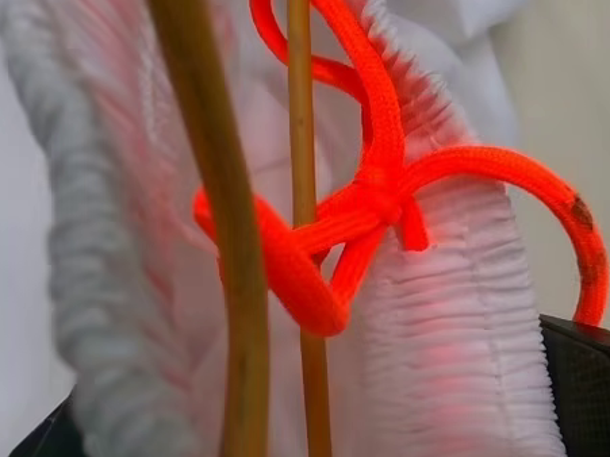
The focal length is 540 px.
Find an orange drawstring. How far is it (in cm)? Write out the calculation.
Location: (355, 218)
Edge pixels: (303, 327), (457, 146)
Size in the image = √((457 − 303)² + (327 − 146)²) = 238 px
True size ≈ 3.9 cm
Distance from the camera = focal length × true size / size in the image = 540 × 3.9 / 238 = 8.8 cm
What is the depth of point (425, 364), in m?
0.084
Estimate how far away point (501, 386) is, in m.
0.080
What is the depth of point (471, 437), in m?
0.076
